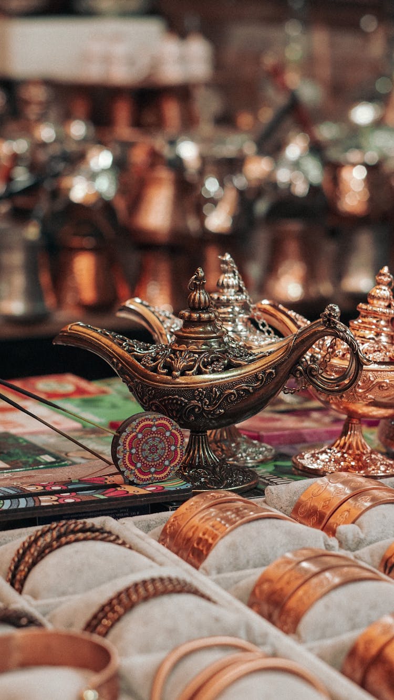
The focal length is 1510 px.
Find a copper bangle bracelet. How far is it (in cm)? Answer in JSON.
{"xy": [302, 584], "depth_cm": 81.7}
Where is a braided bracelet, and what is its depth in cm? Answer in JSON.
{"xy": [52, 544], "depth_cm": 86.1}
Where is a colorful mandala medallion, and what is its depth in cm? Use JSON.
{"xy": [148, 447], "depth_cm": 99.0}
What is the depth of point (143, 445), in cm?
98.8
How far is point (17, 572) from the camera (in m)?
0.860
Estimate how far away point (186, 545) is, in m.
0.896
